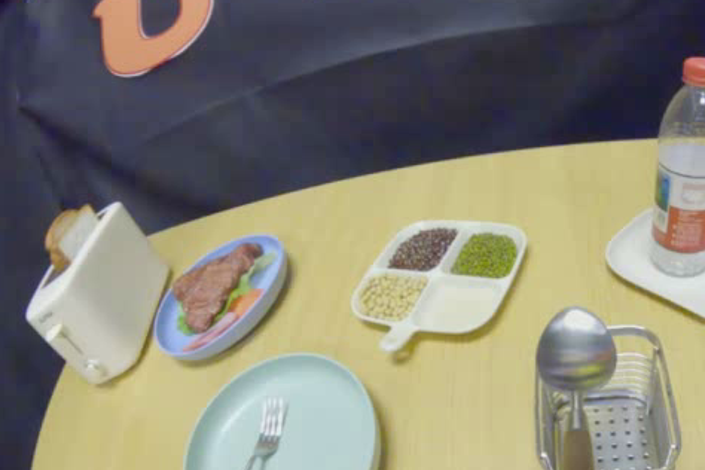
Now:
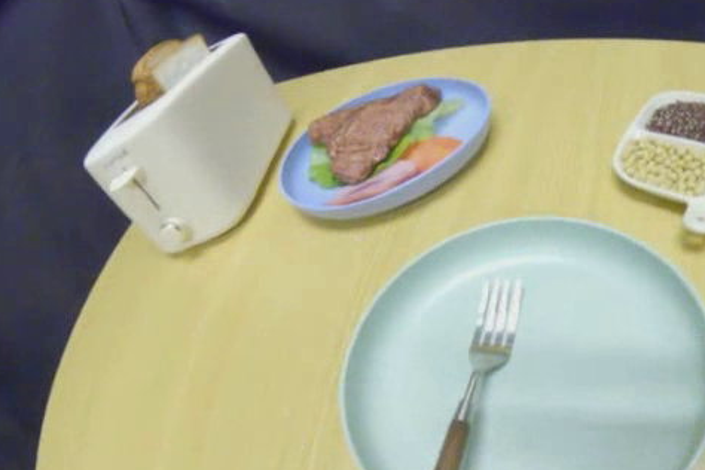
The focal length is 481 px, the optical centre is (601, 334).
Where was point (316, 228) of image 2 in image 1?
[180, 366]
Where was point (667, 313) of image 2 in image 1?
[360, 415]
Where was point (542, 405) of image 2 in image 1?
out of view
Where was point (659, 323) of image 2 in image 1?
[357, 423]
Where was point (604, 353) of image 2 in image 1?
[324, 446]
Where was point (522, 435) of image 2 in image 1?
out of view
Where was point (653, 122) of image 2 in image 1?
[394, 257]
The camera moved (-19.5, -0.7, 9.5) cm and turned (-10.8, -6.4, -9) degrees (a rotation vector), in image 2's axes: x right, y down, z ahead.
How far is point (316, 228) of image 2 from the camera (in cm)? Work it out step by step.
Match in image 1: (180, 366)
Lens distortion: too large to triangulate
Estimated depth ≈ 34.7 cm
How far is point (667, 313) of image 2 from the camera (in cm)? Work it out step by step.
Match in image 1: (360, 415)
Lens distortion: too large to triangulate
Estimated depth ≈ 27.6 cm
